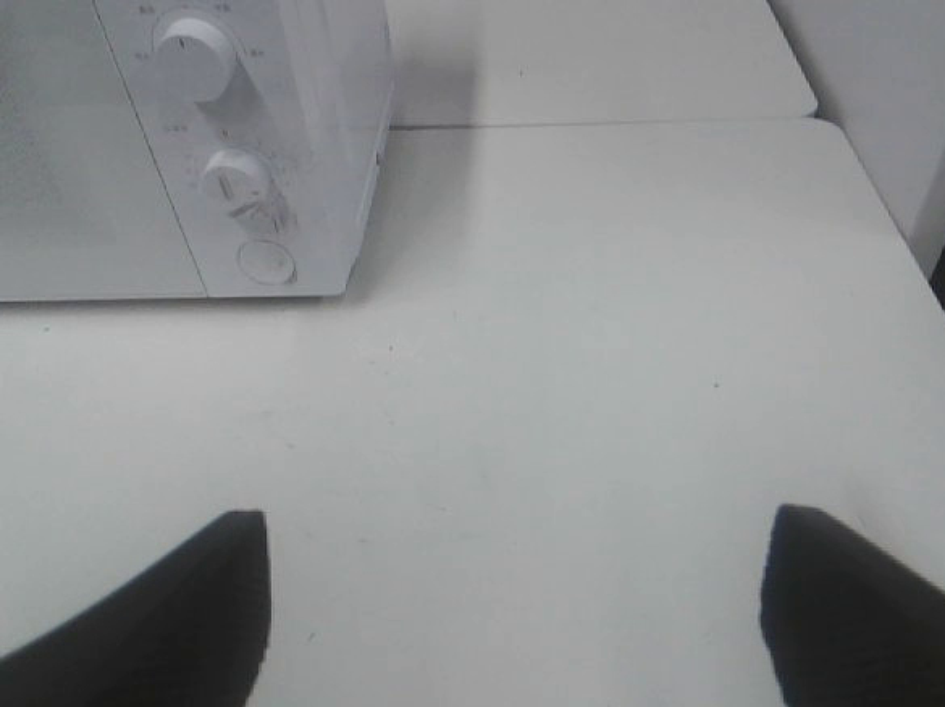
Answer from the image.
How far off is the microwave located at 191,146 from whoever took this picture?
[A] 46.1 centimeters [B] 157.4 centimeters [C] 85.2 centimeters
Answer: [A]
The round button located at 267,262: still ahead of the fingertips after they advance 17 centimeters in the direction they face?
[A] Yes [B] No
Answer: [A]
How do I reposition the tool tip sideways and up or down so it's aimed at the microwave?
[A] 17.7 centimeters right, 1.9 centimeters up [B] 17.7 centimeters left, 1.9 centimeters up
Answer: [B]
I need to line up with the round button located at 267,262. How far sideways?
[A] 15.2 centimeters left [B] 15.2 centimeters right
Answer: [A]
